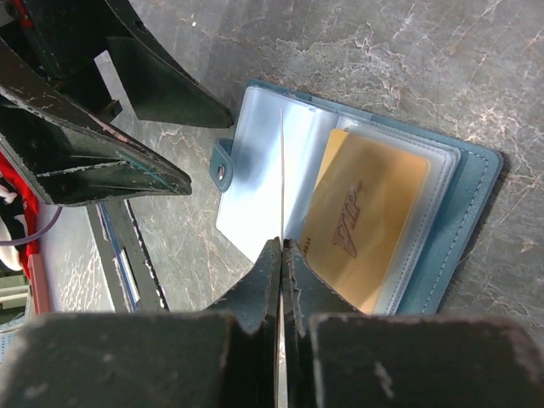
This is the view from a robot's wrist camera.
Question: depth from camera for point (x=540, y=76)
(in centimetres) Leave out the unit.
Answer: 11.7

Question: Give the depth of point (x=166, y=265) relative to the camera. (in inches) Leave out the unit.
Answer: 13.4

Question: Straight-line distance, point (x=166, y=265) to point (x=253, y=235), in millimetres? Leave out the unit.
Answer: 156

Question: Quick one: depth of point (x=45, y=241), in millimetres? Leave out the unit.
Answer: 788

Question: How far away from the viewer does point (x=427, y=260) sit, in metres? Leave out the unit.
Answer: 0.141

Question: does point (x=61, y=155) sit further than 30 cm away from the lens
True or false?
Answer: false

